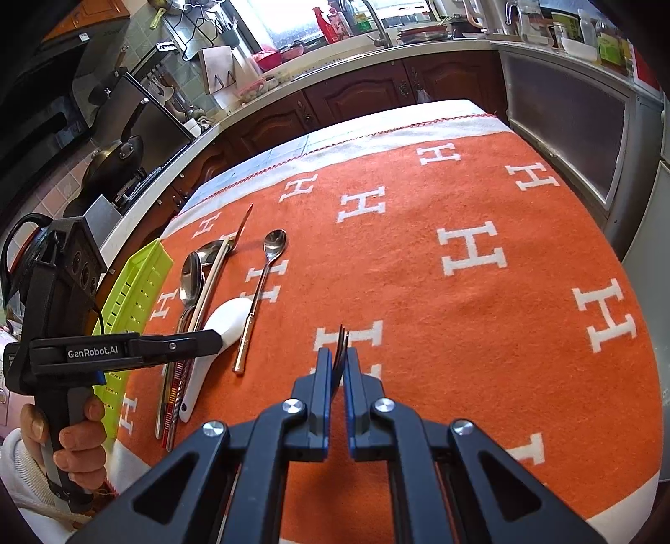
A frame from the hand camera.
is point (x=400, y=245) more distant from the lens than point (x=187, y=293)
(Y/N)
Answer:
N.
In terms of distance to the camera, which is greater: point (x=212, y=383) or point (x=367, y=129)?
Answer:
Point (x=367, y=129).
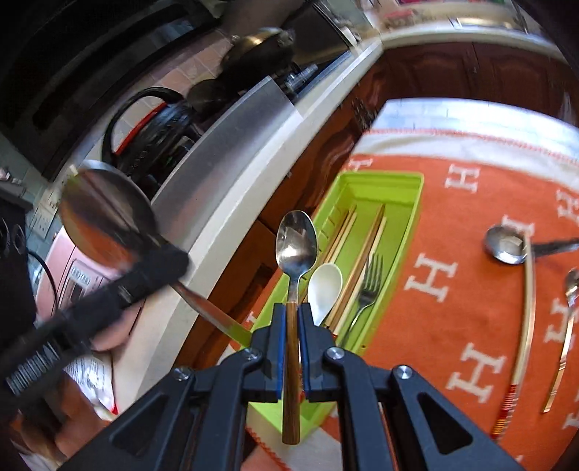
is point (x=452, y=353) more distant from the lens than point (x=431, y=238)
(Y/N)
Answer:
N.
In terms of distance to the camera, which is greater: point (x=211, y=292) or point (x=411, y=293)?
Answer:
Point (x=211, y=292).
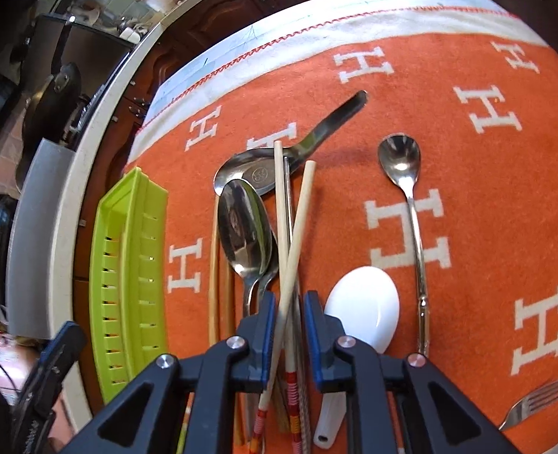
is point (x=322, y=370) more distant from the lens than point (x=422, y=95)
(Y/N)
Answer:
N.
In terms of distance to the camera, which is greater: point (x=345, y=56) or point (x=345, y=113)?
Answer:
Point (x=345, y=56).
